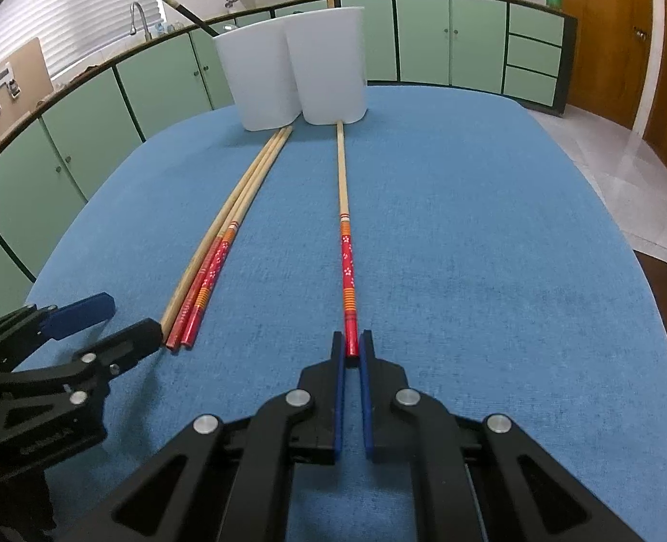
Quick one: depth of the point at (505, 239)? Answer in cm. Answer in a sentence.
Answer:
The estimated depth of the point at (505, 239) from the camera is 15.1 cm.
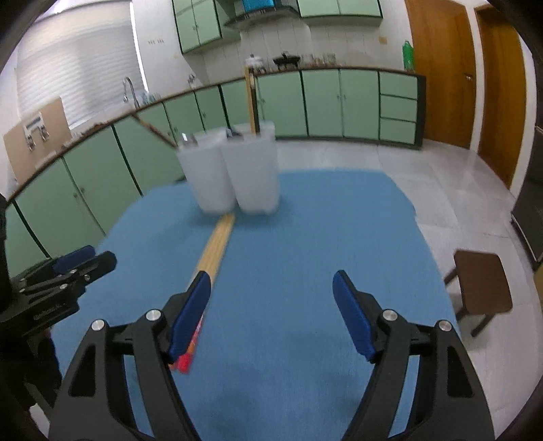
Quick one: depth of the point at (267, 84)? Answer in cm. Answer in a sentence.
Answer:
The estimated depth of the point at (267, 84) from the camera is 173.7 cm.
